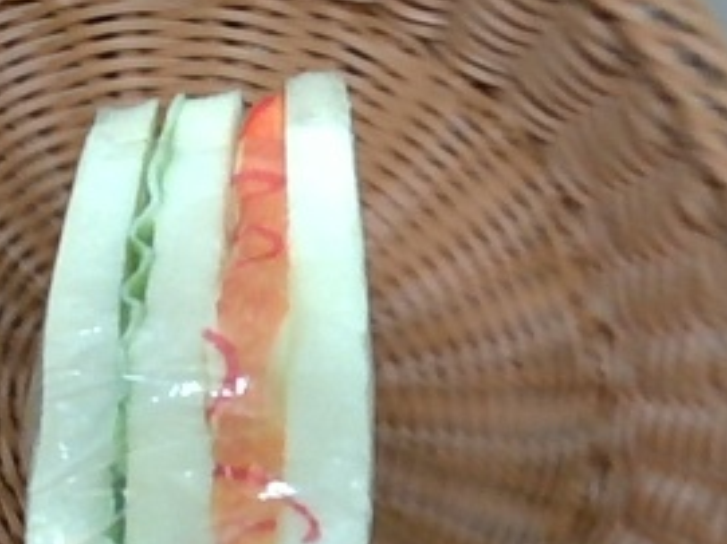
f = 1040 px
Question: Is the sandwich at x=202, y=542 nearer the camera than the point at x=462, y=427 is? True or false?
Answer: true

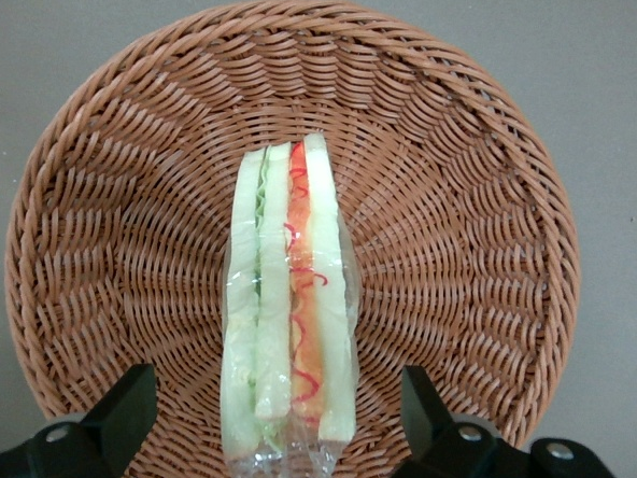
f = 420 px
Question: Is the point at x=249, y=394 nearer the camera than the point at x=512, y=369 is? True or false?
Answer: true

